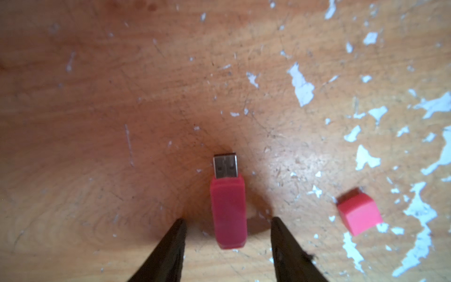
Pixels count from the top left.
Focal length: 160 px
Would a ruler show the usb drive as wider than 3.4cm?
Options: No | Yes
No
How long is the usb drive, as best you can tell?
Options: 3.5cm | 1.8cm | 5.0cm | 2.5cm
5.0cm
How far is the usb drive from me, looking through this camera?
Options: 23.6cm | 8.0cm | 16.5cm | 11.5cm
8.0cm
